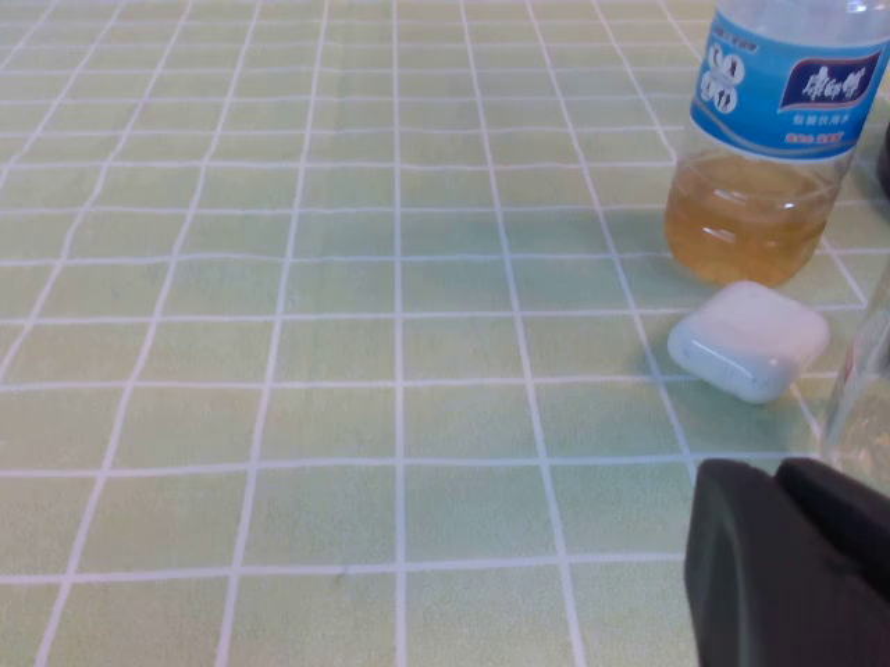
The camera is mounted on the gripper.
### 9.4cm wide hole, the white earbud case pass or not
(Y/N)
Y

### The white earbud case is how far from the camera?
Approx. 30.1cm

